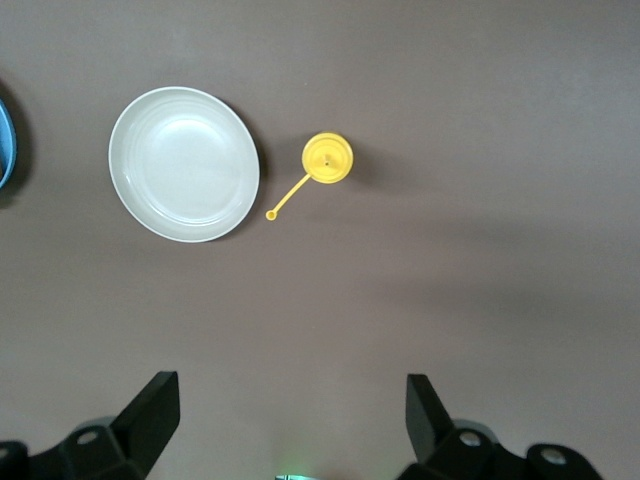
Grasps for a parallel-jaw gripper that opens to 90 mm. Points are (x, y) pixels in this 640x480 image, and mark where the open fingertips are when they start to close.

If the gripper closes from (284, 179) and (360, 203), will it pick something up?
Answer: No

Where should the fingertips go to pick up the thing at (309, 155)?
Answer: [[300, 136], [355, 178]]

